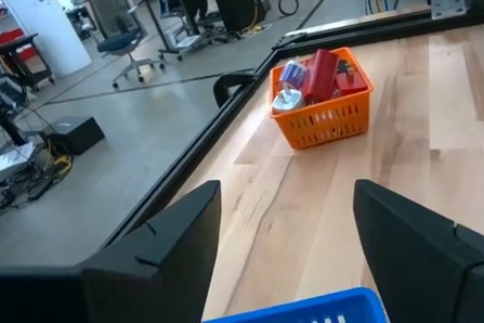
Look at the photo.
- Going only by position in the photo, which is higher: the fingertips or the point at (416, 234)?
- the fingertips
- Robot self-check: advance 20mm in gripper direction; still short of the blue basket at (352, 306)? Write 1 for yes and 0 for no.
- 1
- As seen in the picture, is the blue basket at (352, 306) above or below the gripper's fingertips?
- below
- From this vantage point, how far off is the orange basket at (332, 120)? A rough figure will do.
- about 383mm
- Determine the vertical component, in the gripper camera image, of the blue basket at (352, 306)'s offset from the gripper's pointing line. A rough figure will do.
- down by 91mm
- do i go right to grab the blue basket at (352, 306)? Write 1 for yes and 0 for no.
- 1
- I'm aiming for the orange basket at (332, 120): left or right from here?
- right
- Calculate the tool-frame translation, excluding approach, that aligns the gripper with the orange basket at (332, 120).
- right by 71mm, down by 65mm
